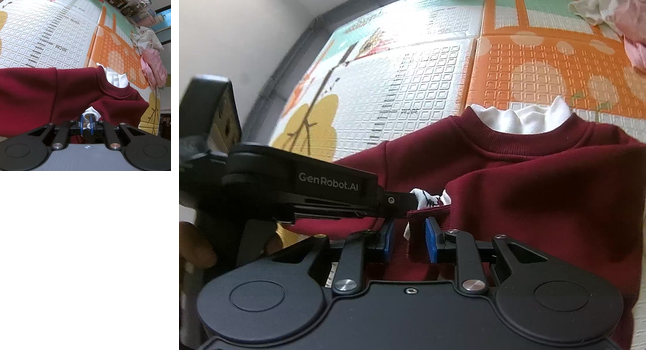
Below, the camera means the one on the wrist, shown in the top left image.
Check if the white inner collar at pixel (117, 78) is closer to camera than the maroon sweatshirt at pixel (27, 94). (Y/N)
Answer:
N
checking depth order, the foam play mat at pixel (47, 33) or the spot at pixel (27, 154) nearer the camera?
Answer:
spot at pixel (27, 154)
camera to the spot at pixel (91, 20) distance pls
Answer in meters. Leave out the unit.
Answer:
0.284
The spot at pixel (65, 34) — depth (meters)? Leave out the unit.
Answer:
0.213
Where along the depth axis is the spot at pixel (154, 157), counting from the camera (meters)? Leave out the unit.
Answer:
0.035
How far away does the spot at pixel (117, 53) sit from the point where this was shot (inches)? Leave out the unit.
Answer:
11.9
